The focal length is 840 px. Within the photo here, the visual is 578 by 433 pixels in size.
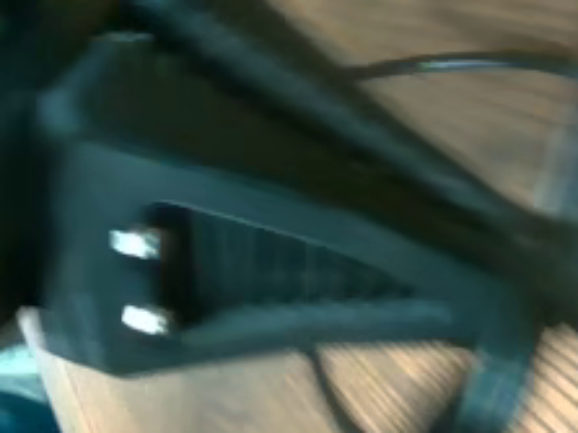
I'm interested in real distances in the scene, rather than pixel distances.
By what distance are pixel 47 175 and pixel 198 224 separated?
2.7cm

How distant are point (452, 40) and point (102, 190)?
0.534 ft

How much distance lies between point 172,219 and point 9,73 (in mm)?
34

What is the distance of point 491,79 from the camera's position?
0.24 m

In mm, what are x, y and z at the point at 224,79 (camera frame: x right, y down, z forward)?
(-11, -22, 134)

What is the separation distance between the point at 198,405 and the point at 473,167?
24.6 cm

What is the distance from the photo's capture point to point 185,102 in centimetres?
12.2

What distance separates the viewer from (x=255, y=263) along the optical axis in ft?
0.47

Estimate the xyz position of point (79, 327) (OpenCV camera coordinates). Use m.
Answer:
(-0.038, 0.020, 0.147)

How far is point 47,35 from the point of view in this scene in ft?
0.41

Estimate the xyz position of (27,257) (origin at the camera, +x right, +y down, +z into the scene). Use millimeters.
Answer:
(-43, 7, 135)

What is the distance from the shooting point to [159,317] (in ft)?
0.47

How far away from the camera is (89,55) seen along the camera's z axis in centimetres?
12.1

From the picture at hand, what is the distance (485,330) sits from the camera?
0.14m

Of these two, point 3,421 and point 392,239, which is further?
point 3,421

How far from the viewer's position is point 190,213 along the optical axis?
0.445ft

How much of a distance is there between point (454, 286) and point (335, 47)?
0.644ft

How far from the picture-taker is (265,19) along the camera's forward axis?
13.8 cm

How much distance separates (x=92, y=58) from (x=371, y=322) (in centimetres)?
6.2

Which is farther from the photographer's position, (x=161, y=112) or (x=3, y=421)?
(x=3, y=421)
